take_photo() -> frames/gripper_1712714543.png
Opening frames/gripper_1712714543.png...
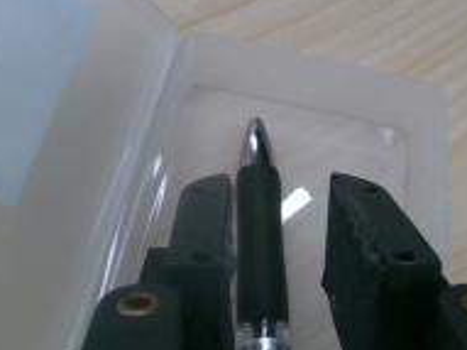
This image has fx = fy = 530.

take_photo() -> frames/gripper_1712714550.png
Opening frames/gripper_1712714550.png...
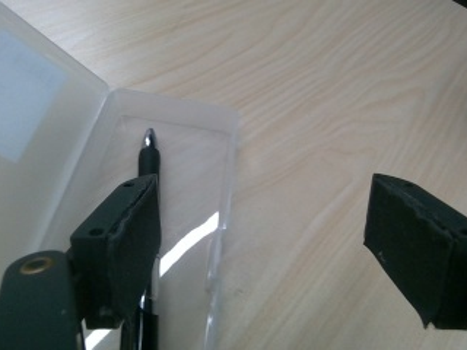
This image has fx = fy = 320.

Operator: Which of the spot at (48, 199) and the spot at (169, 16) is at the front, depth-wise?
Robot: The spot at (48, 199).
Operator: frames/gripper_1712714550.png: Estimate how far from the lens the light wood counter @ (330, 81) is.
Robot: Around 241 millimetres.
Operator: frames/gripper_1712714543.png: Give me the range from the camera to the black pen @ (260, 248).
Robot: Around 101 millimetres.
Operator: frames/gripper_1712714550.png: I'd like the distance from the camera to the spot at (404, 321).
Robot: Around 151 millimetres.
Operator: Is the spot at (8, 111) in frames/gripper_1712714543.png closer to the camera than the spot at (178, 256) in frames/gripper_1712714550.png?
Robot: Yep.
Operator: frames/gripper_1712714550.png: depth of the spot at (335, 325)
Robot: Around 145 millimetres.
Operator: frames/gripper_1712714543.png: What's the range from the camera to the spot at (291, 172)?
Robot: Around 147 millimetres.
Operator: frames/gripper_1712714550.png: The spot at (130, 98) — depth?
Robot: Around 179 millimetres.
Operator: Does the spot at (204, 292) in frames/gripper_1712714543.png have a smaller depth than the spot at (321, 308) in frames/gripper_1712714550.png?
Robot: Yep.
